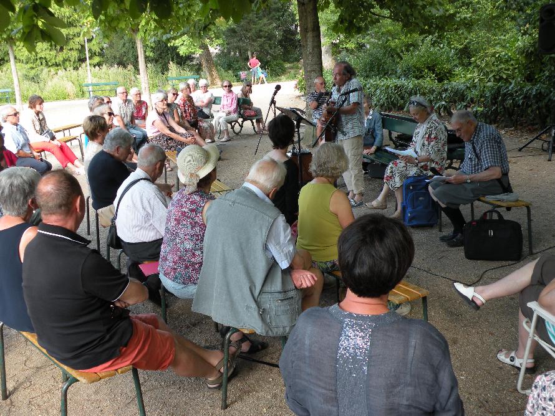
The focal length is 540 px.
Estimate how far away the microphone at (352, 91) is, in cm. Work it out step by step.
Edge pixels: (339, 94), (362, 88)
Actual size across the view ~ 28.0 cm
Apparent size = sqrt((362 - 339)**2 + (94 - 88)**2) = 24 px
Distance = focal length * actual size / apparent size = 540 * 28.0 / 24 = 630.0 cm
